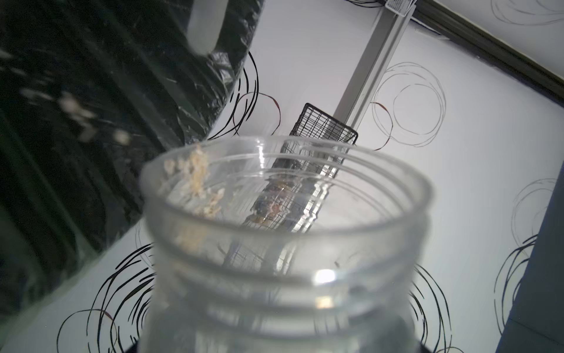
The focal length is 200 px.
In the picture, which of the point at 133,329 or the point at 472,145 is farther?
the point at 472,145

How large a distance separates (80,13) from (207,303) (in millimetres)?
278

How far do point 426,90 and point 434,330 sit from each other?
54.0cm

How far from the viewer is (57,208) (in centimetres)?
8.3

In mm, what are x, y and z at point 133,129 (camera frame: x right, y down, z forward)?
(-84, -25, 116)

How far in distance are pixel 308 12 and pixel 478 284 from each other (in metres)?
0.75

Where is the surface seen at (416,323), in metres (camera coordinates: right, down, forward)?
(0.323, 0.317, 0.453)

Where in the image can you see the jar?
(283,244)

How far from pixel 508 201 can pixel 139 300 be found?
0.90m

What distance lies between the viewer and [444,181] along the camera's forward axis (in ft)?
1.60

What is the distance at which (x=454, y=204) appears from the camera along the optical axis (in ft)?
1.58

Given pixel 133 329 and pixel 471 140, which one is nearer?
pixel 133 329

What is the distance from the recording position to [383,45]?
48.2 cm

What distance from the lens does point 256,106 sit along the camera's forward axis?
48.7cm

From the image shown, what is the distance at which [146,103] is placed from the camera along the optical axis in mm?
120

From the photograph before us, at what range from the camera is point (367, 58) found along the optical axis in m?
0.51

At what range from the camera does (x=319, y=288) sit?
10.55 inches

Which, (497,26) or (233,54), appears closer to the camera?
(233,54)
